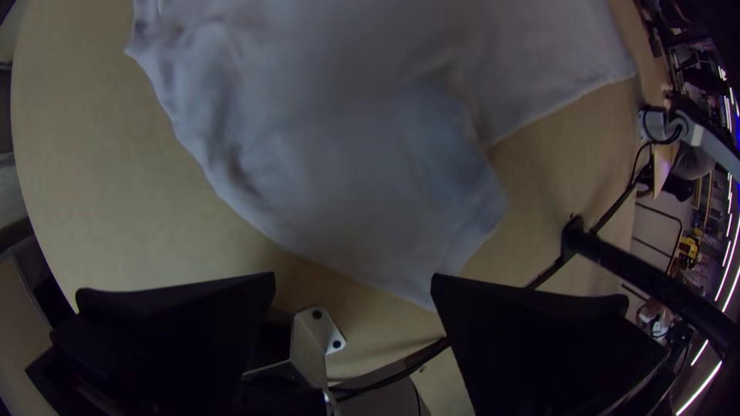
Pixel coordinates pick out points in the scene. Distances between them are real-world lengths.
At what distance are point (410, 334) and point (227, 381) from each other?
0.204 metres

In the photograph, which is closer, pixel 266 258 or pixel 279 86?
pixel 279 86

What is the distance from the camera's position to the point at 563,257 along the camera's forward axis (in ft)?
0.818

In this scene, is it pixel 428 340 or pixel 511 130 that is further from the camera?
pixel 428 340

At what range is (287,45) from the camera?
0.156 metres

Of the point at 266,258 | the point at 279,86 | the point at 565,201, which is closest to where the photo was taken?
the point at 279,86

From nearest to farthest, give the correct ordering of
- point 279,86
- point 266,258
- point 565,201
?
point 279,86, point 266,258, point 565,201

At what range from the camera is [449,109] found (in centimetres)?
18.5

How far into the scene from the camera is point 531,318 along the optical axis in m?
0.048

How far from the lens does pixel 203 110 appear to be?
0.158 metres

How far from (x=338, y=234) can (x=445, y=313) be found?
0.116 meters

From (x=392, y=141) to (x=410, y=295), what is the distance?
13.0 centimetres

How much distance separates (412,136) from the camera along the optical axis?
0.609 ft

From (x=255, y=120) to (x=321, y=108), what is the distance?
0.046 meters

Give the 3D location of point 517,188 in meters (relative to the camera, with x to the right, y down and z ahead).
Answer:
(0.154, -0.021, 0.215)

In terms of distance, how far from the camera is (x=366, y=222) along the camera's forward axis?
197 mm

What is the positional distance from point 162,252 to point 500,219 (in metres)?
0.297

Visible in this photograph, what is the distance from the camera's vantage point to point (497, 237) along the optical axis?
8.79 inches

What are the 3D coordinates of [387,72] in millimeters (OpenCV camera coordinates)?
(24, -100, 172)

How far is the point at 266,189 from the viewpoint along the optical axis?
0.590 feet

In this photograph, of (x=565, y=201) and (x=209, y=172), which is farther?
(x=565, y=201)

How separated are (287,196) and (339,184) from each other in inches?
1.47

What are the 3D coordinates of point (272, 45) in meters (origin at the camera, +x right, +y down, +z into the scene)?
(-0.056, -0.115, 0.154)
